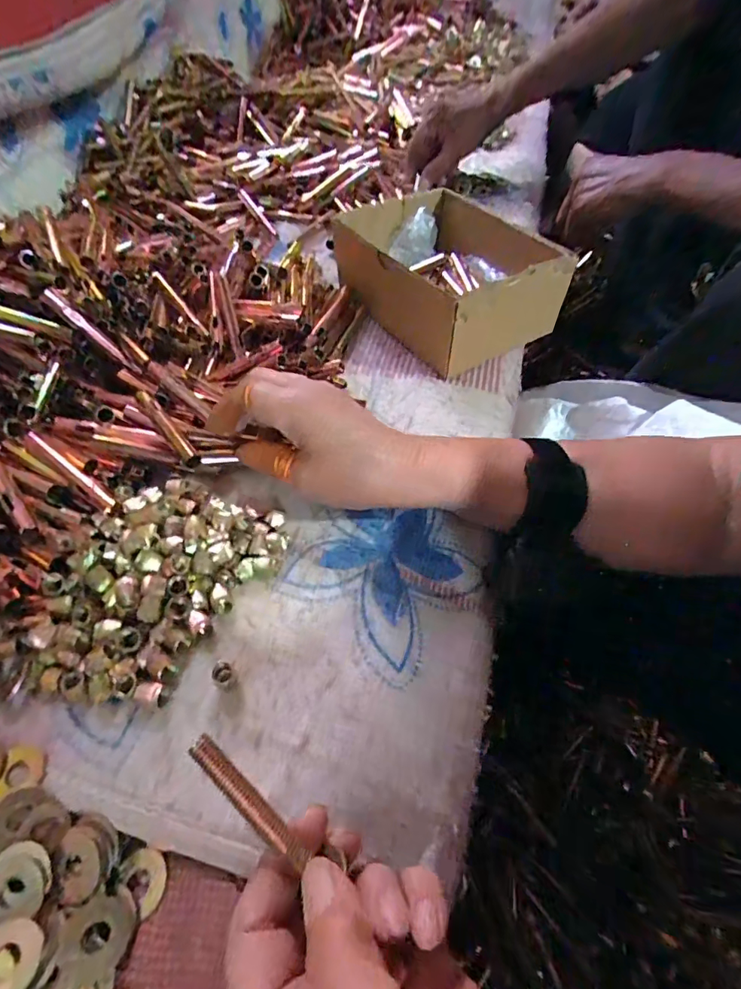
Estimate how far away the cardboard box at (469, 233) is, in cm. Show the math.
Edge pixels: (336, 264), (576, 264)
Physical size: about 22.8 cm
Apparent size = 576 - 336 = 240 px
Focal length: about 480 px
Depth = focal length * physical size / apparent size = 480 * 22.8 / 240 = 45.6 cm
